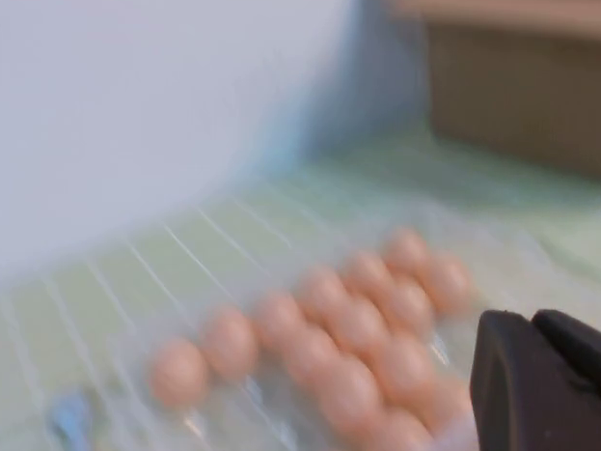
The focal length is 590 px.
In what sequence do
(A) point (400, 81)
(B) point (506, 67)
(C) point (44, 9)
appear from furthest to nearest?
(A) point (400, 81) → (B) point (506, 67) → (C) point (44, 9)

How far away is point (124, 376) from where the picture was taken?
0.52 m

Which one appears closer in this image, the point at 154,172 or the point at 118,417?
the point at 118,417

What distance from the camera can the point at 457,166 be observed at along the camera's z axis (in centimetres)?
74.2

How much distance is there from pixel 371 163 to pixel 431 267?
1.054 ft

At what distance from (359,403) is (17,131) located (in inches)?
17.13

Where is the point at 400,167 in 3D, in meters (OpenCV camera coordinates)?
(0.132, -0.076, 0.770)

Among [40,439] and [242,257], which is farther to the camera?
[242,257]

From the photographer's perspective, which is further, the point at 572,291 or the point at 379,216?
the point at 379,216

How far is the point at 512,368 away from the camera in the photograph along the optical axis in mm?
89

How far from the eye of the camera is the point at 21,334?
59.5 cm

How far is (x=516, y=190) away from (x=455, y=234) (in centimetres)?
11.0

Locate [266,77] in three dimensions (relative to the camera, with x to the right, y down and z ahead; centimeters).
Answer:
(-4.2, -18.4, 73.3)

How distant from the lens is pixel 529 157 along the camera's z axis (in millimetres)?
691

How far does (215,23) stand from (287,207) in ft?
0.75

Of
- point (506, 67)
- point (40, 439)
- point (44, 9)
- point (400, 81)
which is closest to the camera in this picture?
point (40, 439)

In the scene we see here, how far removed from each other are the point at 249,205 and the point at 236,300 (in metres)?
0.21

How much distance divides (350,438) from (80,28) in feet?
1.53

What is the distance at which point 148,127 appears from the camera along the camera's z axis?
66.8 cm

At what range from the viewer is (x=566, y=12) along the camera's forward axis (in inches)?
21.48

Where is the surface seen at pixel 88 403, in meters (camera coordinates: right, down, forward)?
(-0.177, 0.149, 0.494)

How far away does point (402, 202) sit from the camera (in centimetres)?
69.0

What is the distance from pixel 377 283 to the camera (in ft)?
1.62
